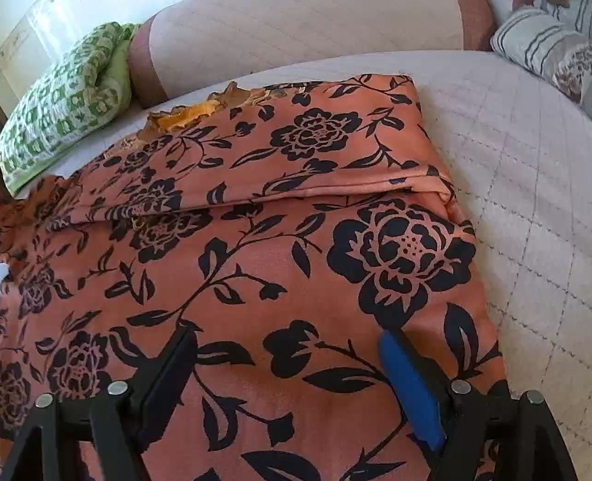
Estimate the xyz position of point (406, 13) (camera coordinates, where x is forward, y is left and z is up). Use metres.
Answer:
(0.386, -0.213, 0.426)

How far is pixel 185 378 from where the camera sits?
0.091m

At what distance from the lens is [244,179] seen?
19.6 cm

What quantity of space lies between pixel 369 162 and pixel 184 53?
0.521 meters

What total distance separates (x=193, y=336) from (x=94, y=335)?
93 millimetres

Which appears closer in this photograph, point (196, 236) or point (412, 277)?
point (412, 277)

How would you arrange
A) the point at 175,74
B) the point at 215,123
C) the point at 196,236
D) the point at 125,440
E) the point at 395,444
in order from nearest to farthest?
the point at 125,440, the point at 395,444, the point at 196,236, the point at 215,123, the point at 175,74

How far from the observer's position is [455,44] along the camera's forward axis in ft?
1.285

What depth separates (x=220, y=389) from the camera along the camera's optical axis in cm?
10.7

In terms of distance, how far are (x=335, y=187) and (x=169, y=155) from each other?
6.88 inches

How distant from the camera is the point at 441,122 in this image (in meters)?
0.213

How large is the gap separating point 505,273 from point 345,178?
10.7cm

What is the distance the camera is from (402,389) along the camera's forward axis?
0.084 metres

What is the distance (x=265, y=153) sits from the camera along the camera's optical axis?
0.214m

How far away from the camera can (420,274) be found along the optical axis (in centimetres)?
12.4

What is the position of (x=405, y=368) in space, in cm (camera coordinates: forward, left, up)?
(8.4, -3.7, -4.2)

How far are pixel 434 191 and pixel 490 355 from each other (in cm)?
9.4

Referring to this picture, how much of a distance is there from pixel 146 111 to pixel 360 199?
1.580 feet

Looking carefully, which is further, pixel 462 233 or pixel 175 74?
pixel 175 74

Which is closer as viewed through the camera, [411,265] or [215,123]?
[411,265]

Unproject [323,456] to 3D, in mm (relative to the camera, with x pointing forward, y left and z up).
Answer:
(83, -11, -78)

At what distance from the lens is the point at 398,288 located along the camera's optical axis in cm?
12.3

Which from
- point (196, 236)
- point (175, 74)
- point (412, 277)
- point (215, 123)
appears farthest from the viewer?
point (175, 74)
